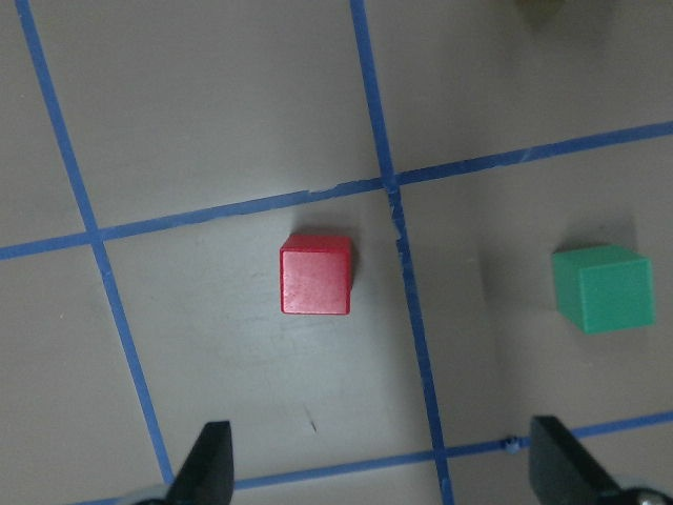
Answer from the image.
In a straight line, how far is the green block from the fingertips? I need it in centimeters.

about 24.3 cm

